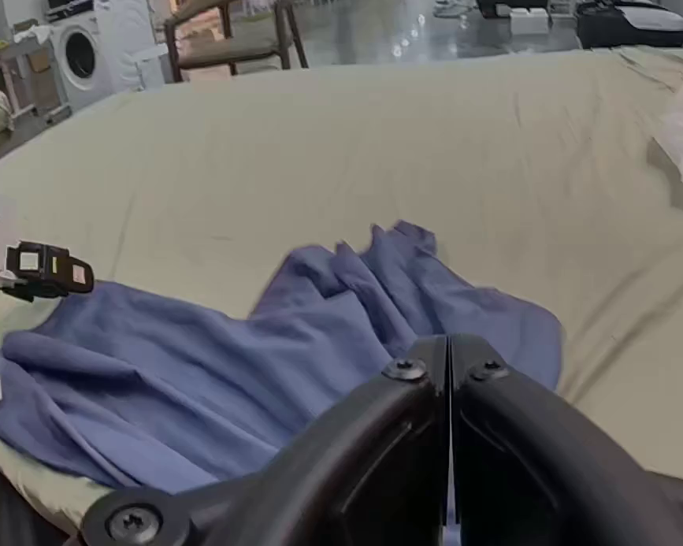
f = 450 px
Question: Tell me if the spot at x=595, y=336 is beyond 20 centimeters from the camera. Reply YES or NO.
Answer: YES.

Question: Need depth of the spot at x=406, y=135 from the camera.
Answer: ~71.4 centimeters.

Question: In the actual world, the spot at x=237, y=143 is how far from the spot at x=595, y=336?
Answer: ~69.4 centimeters.

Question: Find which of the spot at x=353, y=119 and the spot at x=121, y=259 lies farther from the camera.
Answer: The spot at x=353, y=119.

